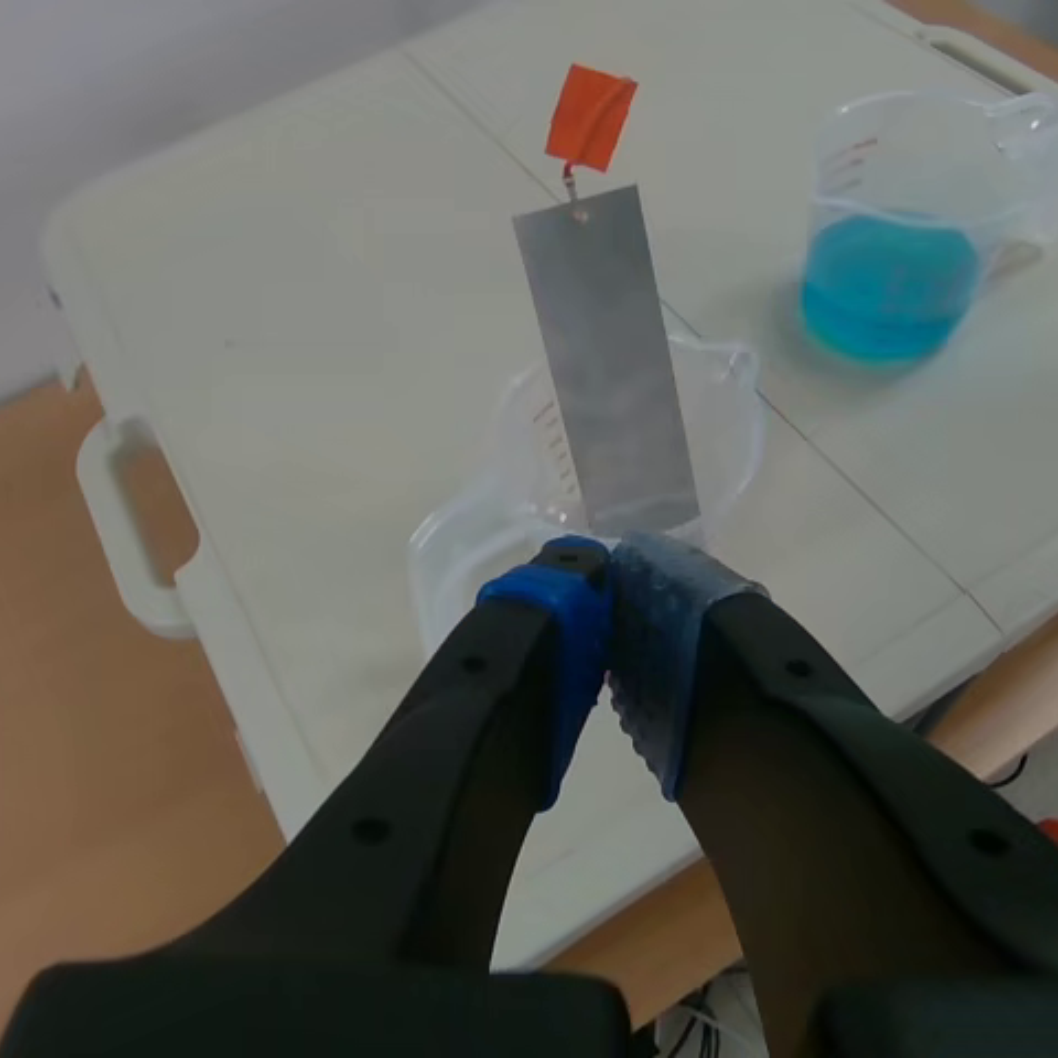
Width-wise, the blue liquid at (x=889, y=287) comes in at 71 millimetres.
